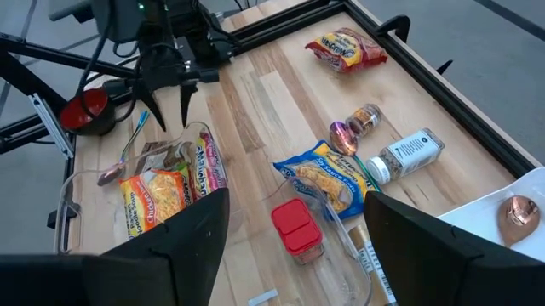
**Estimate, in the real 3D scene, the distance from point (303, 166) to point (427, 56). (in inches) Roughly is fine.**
Best guess: 67 in.

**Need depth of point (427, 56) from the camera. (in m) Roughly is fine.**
It's 1.70 m away.

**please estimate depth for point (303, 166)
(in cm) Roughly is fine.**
It's about 42 cm away.

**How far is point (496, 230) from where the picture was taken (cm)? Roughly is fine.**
37 cm, roughly.

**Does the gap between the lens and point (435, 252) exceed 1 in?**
Yes.

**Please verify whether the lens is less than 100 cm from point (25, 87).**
Yes.

